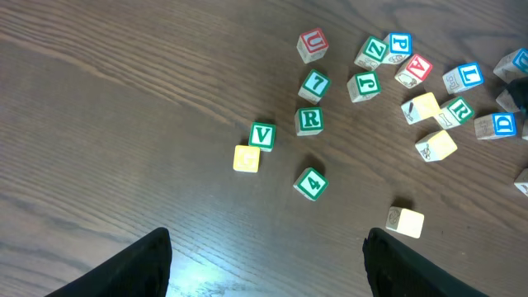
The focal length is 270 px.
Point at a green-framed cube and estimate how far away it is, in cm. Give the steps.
Position in the image: (310, 185)
Edges: (300, 175), (322, 192)
Size in the image = √((322 - 300)² + (192 - 175)²) = 28 px
Physical size ≈ 3.3 cm
Depth = focal length × physical size / size in the image = 270 × 3.3 / 28 = 31.8 cm
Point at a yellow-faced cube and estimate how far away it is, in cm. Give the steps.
Position in the image: (246, 153)
Edges: (245, 171), (248, 146)
Size in the image = √((248 - 245)² + (171 - 146)²) = 25 px
Physical size ≈ 3.0 cm
Depth = focal length × physical size / size in the image = 270 × 3.0 / 25 = 32.4 cm
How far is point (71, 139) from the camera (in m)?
0.352
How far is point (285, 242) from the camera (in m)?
0.347
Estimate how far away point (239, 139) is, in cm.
36.2
